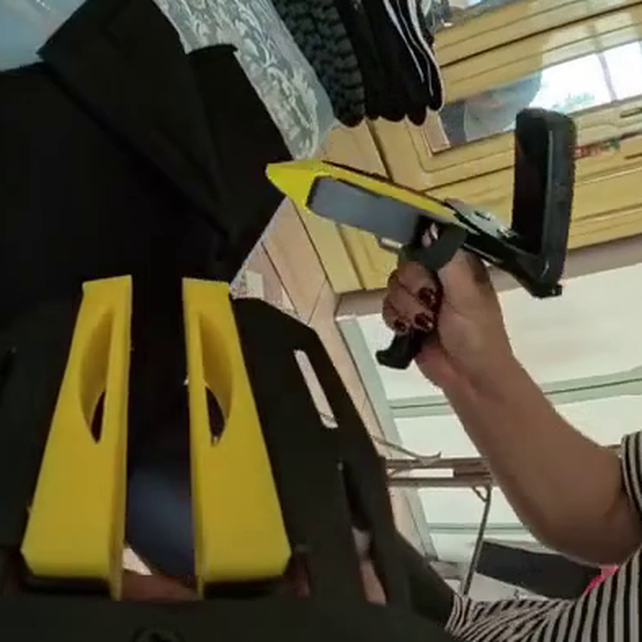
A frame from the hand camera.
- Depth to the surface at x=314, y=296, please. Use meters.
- 1.676 meters
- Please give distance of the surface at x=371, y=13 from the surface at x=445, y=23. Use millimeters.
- 756 millimeters
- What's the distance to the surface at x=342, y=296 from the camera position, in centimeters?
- 186.6 centimeters
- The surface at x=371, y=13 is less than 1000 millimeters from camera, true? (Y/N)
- Y
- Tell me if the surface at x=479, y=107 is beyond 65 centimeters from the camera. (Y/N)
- Y
